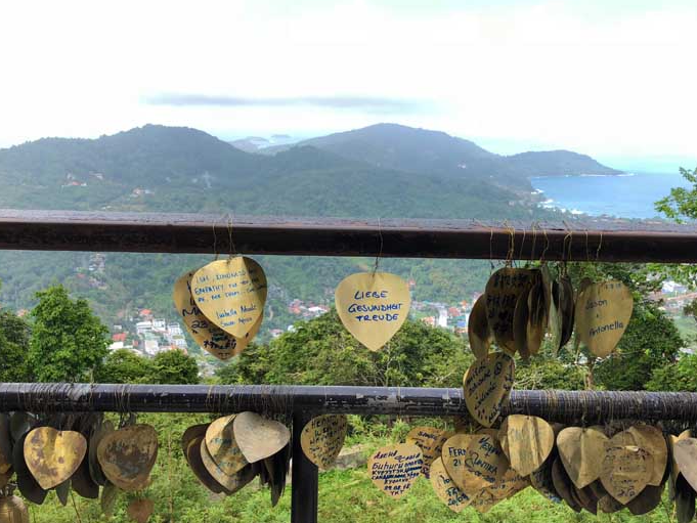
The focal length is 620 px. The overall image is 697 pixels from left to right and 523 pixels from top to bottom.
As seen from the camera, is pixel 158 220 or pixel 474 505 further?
pixel 474 505

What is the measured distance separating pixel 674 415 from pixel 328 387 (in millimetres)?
474

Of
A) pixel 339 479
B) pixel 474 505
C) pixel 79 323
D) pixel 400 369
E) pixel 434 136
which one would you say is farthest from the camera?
pixel 434 136

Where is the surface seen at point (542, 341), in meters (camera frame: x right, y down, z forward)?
(0.24, 0.10, 0.78)

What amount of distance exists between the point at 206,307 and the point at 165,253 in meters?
0.08

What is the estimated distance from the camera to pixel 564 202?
99.1 feet

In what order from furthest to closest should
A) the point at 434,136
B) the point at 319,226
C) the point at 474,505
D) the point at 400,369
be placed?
the point at 434,136 > the point at 400,369 > the point at 474,505 > the point at 319,226

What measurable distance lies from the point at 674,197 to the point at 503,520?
43.3 ft

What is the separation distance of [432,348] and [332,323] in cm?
108

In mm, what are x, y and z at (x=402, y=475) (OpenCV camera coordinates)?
(78, 308, 906)

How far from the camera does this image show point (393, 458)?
0.90 metres

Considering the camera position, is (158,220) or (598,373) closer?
(158,220)

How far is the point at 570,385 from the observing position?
4756mm

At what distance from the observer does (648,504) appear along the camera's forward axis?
0.87 meters

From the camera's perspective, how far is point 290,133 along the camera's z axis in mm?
78772

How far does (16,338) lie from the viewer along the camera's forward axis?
4.15 m

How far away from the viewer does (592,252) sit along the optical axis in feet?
2.38

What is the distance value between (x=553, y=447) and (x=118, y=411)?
0.59 m

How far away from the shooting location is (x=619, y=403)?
2.76 feet

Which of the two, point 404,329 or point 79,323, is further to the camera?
point 404,329

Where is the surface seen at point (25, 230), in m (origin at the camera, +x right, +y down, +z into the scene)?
(-0.37, -0.04, 0.72)

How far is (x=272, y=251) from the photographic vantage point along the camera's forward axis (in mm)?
735

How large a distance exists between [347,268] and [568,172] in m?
32.8
